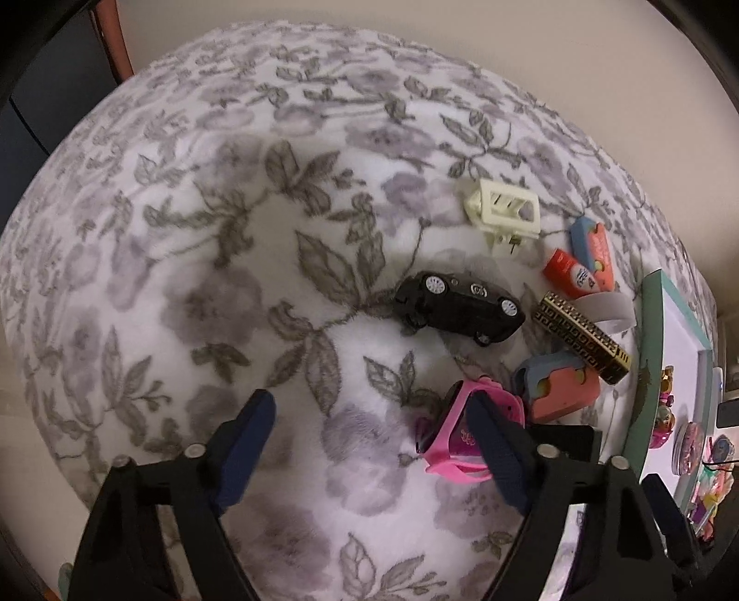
Prompt: Has the spot at pixel column 593, row 374 got more than 30 cm of space between it and the camera? (yes/no)
Response: no

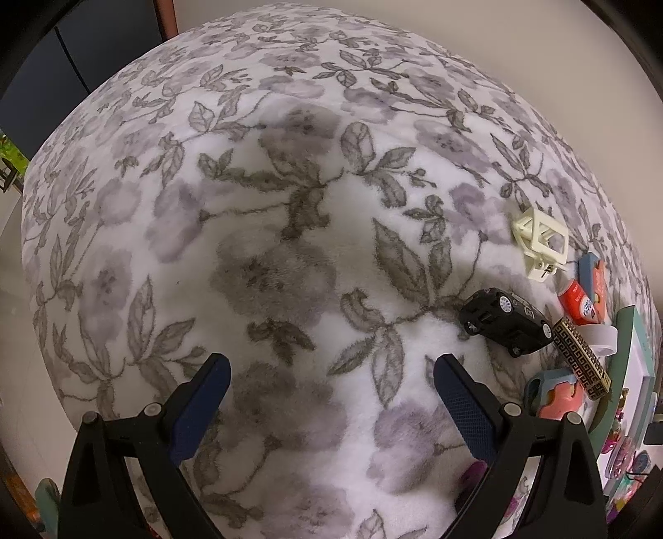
Prompt: Has the spot at pixel column 524, row 357 got more than 6 cm of space between it and the camera? (yes/no)
Response: yes

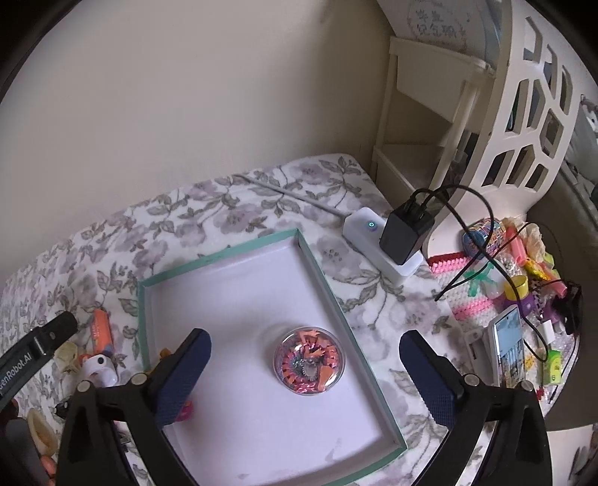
Prompt: Has the spot at pixel column 385, row 401 got more than 40 cm of space between it and the camera? (yes/no)
Response: no

